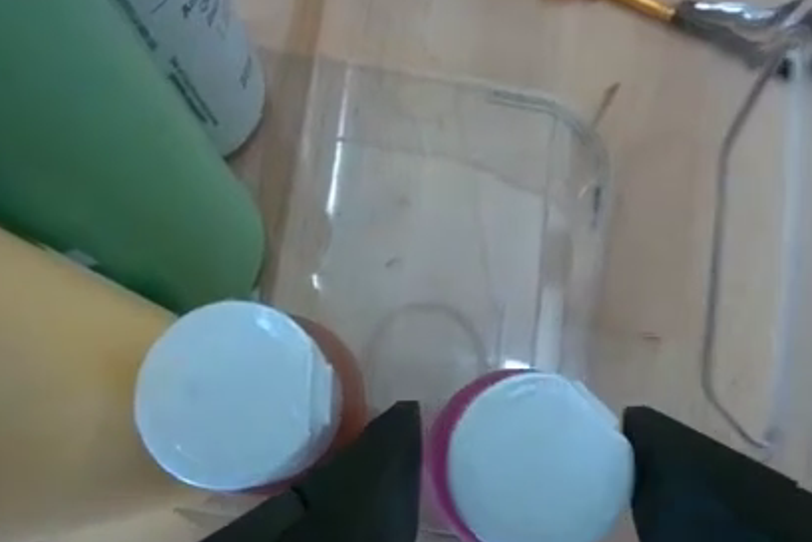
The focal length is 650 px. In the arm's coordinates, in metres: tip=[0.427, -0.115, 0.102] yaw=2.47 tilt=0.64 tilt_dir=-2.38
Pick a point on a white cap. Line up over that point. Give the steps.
White cap: at (532, 461)
Spot straight below the gripper: (524, 431)
Error right in the picture ~ -0.002 m
Error up in the picture ~ -0.005 m
Picture right, in the arm's axes = (cos(yaw), sin(yaw)) = (cos(2.47), sin(2.47)) = (-0.783, 0.622)
Picture up, in the arm's axes = (-sin(yaw), cos(yaw)) = (-0.622, -0.783)
Move = error right * picture right + error up * picture up = -0.002 * (-0.783, 0.622) + (-0.005) * (-0.622, -0.783) = (0.005, 0.003) m
Goal = tip + move = (0.427, -0.115) + (0.005, 0.003) = (0.432, -0.112) m
Distance to move = sqrt(0.005**2 + 0.003**2) = 0.006 m
Lined up before the move (within 0.02 m)? 0.006 < 0.02, so yes
